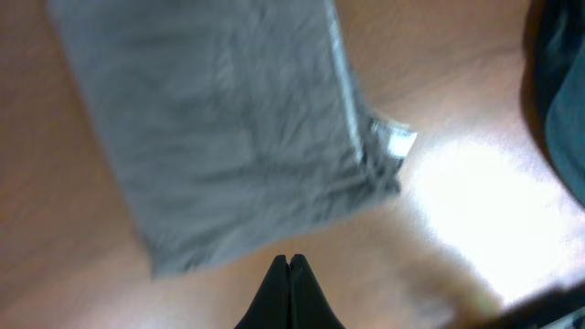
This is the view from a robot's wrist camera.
Looking through the wrist camera, the vertical separation between the gripper's forward line and the dark garment at (559, 69) is 2.5 cm up.
In the pointing direction, the distance still to close between the jaws and the dark garment at (559, 69) is 26.0 cm.
Distance from the claw tips to the cloth at (232, 119) is estimated at 22.6 cm.
Relative to the gripper, the dark garment at (559, 69) is on the right.
